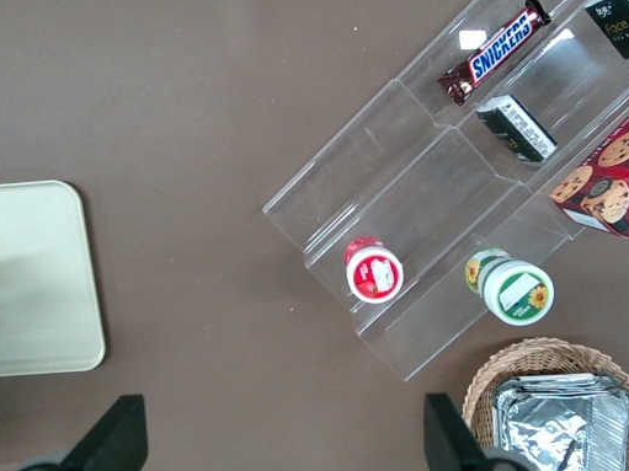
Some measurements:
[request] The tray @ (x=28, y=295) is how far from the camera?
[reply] Somewhere near 0.652 metres.
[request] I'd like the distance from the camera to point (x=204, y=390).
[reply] I'd say 0.668 metres.
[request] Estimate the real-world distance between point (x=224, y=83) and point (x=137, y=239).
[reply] The distance is about 0.229 metres.
